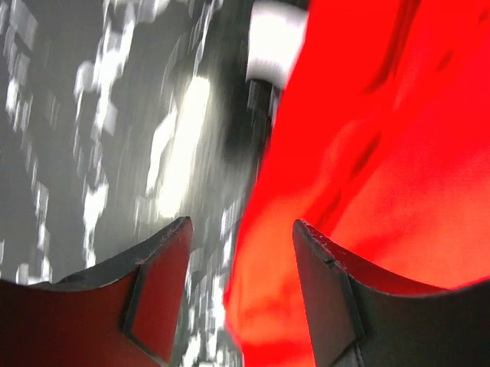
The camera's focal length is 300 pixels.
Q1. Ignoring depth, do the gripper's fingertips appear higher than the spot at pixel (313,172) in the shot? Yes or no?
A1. no

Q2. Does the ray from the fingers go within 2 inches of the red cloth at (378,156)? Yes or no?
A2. no

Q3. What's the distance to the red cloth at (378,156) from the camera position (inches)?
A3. 7.1

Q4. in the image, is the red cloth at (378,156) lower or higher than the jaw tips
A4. higher

